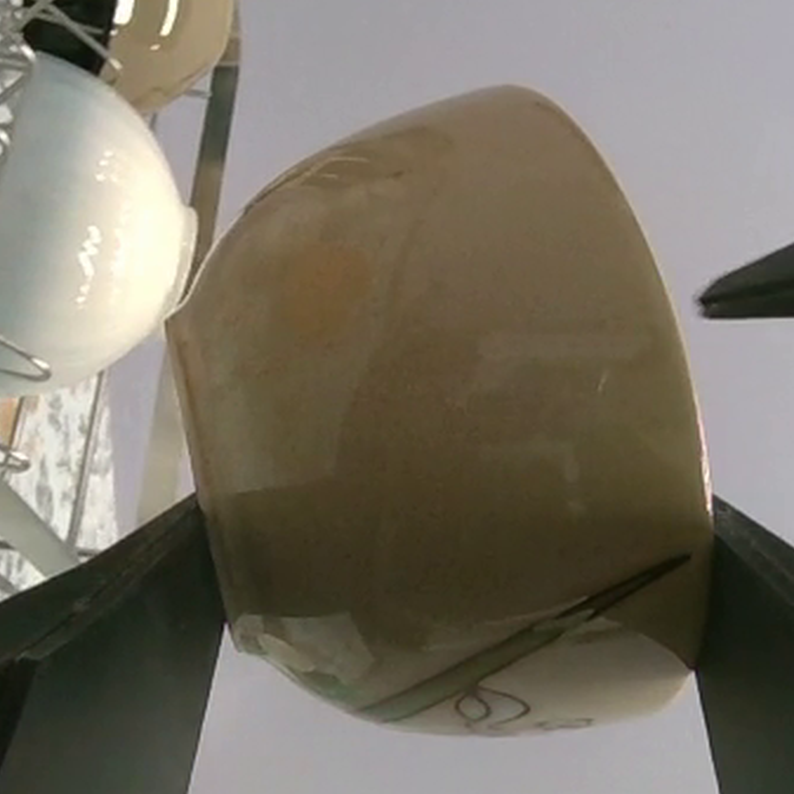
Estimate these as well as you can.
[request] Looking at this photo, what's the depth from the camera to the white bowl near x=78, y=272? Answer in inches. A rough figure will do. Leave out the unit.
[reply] 11
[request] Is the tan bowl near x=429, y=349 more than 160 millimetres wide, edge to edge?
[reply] no
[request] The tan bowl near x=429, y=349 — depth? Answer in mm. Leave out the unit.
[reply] 121
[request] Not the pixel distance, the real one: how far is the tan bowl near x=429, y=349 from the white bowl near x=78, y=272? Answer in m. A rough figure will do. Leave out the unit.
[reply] 0.20
